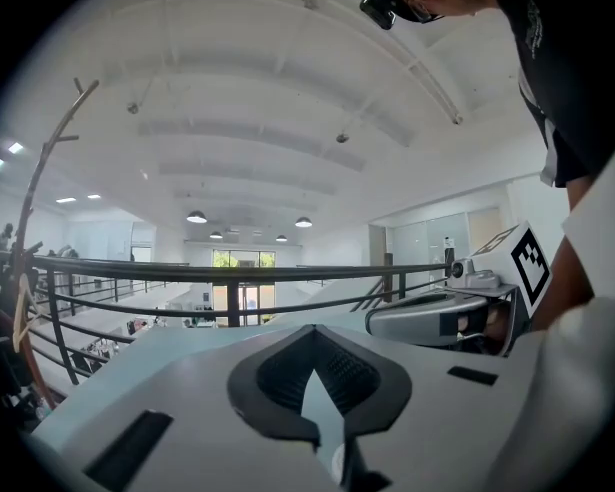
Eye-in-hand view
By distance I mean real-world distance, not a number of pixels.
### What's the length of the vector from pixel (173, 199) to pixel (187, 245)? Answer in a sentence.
That's roughly 2.14 m.

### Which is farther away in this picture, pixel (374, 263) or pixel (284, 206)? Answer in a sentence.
Pixel (284, 206) is further away.

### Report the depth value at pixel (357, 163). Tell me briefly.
3.65 m, roughly.

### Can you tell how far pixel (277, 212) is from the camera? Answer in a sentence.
It's about 5.80 m away.

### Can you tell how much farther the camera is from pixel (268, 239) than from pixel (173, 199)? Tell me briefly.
2.59 m.

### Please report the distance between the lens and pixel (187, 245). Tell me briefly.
Looks like 5.50 m.

